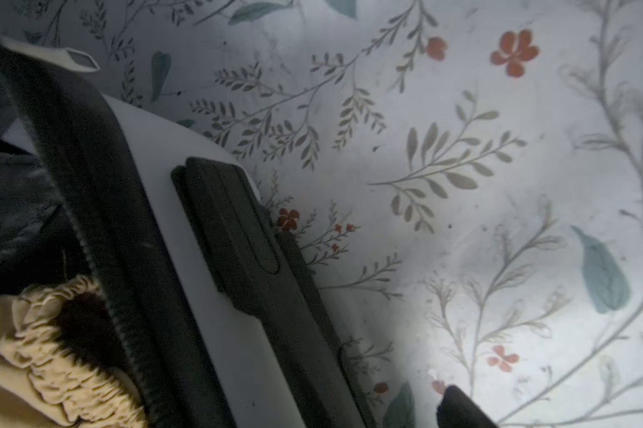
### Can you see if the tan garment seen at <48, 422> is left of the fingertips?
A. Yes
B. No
A

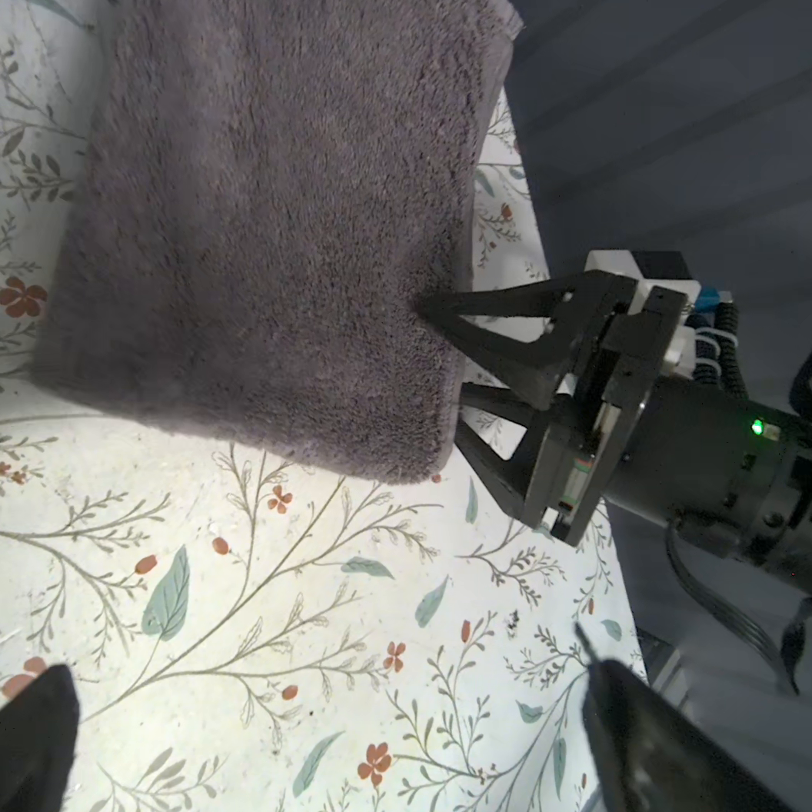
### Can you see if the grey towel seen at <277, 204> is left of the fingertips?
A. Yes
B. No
A

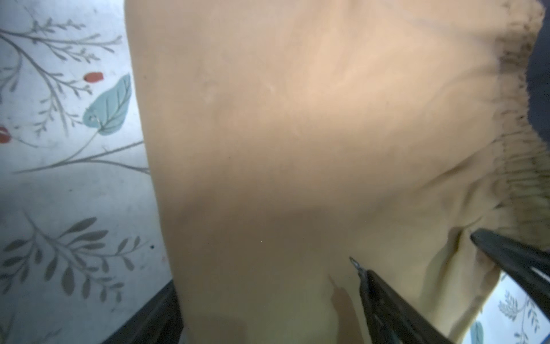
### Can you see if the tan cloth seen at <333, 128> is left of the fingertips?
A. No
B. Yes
A

